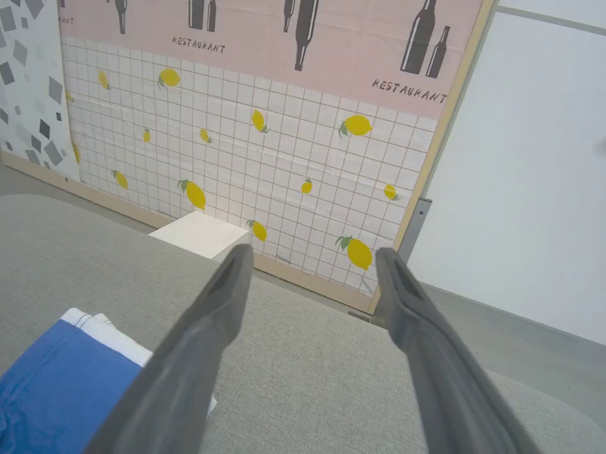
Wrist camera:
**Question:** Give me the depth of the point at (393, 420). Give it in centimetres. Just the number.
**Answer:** 32.1

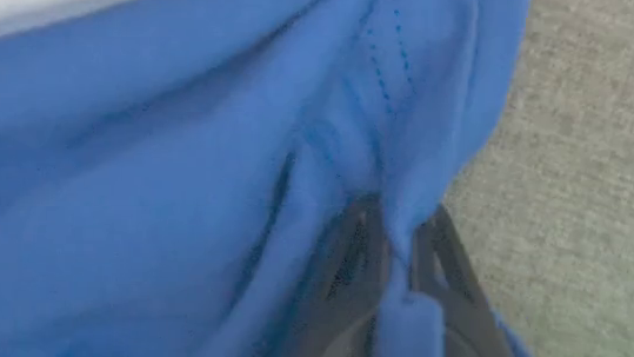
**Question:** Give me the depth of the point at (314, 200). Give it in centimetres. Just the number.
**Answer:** 10.6

